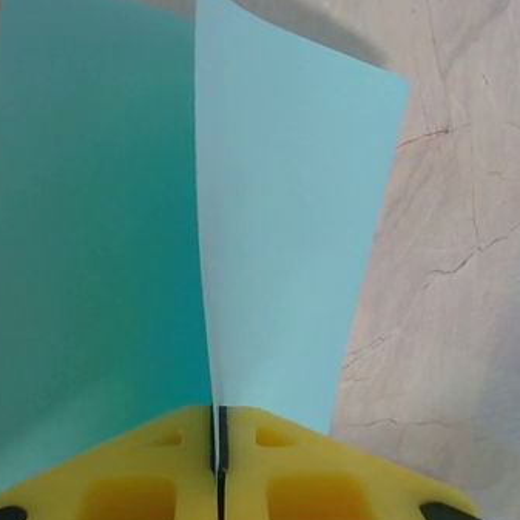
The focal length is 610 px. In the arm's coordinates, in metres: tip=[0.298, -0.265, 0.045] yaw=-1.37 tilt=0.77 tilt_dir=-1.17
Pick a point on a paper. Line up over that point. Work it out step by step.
Paper: pixel (85, 335)
Where the gripper would land: (119, 371)
Offset right in the image ≈ -0.006 m
Offset up in the image ≈ 0.009 m
Image right, in the arm's axes = (cos(yaw), sin(yaw)) = (cos(-1.37), sin(-1.37)) = (0.199, -0.980)
Image up, in the arm's axes = (-sin(yaw), cos(yaw)) = (0.980, 0.199)
Move = offset right × image right + offset up × image up = -0.006 × (0.199, -0.980) + 0.009 × (0.980, 0.199) = (0.008, 0.008) m
Target = tip + move = (0.298, -0.265) + (0.008, 0.008) = (0.306, -0.257) m
Length of the move = √(0.008² + 0.008²) = 0.011 m
Lined up to begin with (within 0.02 m)? 0.011 < 0.02, so yes
